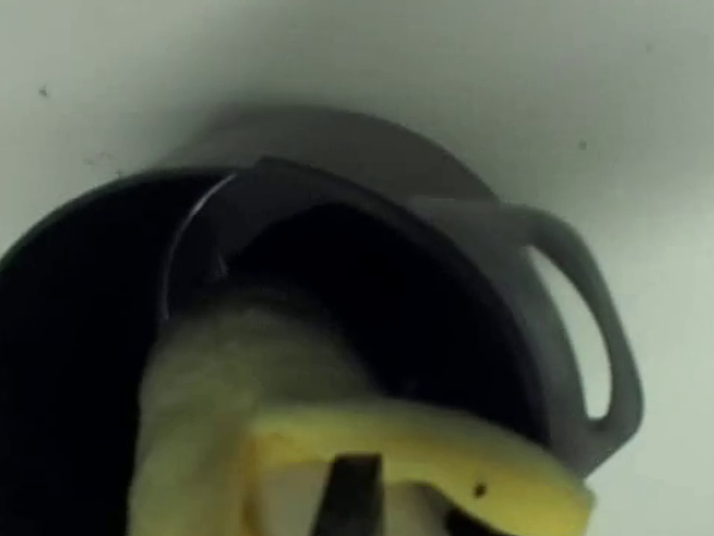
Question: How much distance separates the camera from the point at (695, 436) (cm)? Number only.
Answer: 28.3

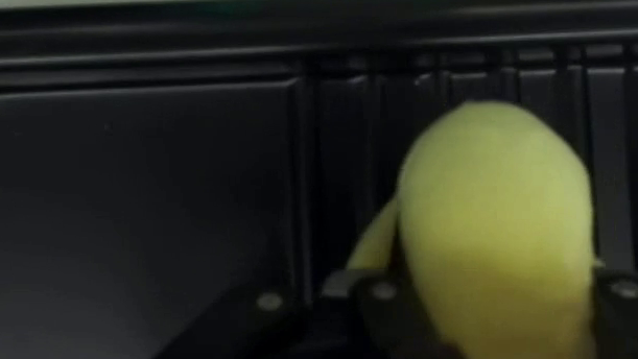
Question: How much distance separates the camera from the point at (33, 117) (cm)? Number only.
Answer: 19.7

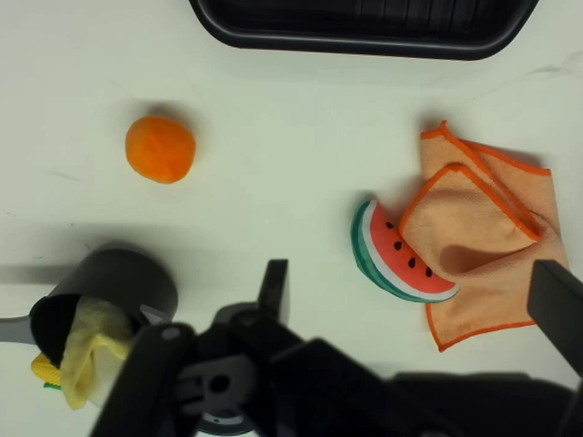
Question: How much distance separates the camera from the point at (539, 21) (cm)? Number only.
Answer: 33.5

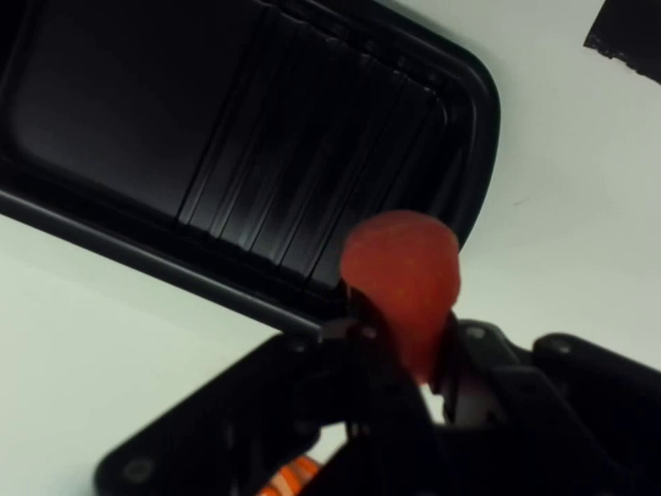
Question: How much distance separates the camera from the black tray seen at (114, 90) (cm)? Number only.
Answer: 23.8

